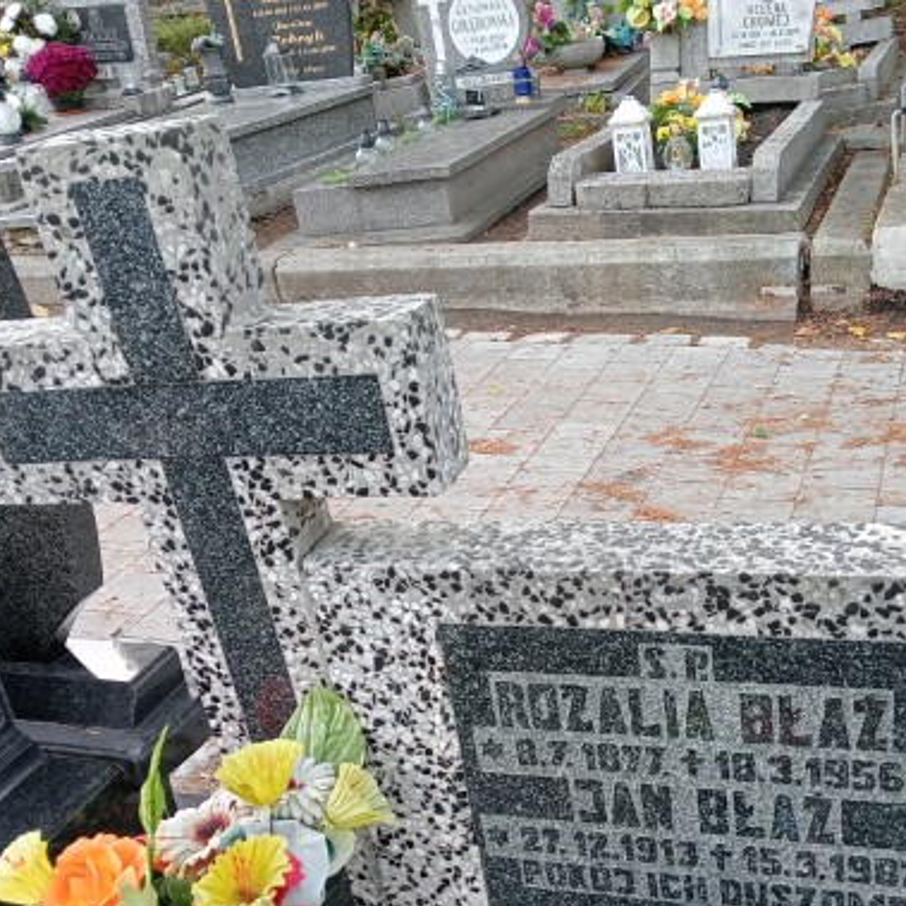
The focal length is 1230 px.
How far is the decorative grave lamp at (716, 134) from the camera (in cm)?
505.0
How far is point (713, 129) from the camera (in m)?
4.979
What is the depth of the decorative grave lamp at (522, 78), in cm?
720.0
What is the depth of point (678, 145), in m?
5.017
